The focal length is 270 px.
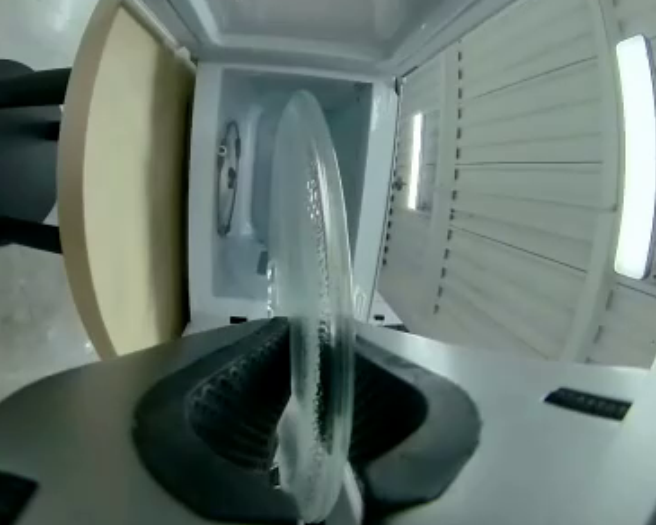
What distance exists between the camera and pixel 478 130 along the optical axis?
271.4cm

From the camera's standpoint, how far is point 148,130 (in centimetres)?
19.4

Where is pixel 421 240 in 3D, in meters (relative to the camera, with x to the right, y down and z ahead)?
(1.433, -0.307, 4.129)

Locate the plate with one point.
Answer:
(310, 252)

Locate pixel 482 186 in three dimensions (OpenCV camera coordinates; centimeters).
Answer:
(175.5, -77.5, 279.5)

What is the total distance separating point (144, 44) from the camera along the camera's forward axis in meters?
0.14

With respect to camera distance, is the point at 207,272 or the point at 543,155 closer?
the point at 207,272

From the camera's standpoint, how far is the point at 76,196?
13.2 centimetres

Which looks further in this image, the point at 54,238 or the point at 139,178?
the point at 54,238

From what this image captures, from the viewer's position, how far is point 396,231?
5.02 metres

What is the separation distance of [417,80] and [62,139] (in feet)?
16.07

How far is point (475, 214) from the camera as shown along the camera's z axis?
9.703ft

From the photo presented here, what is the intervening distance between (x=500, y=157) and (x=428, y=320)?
243.6 cm

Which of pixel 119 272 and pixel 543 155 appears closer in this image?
pixel 119 272

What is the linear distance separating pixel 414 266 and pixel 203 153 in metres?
4.38

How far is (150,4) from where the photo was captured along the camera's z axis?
110 millimetres

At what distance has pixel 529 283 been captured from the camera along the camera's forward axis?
7.479 feet

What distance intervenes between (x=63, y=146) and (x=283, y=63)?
22.5 cm
